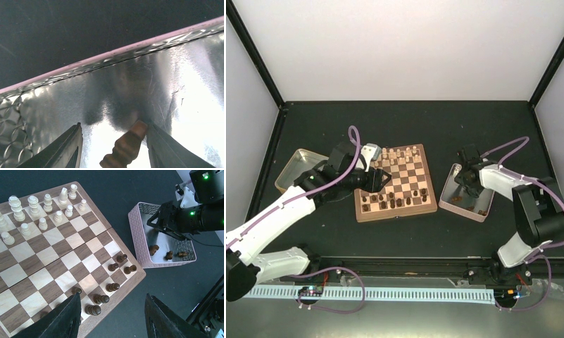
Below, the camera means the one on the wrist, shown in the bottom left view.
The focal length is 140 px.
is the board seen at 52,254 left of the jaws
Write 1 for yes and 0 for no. 1
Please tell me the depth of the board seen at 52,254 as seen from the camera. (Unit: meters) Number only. 0.258
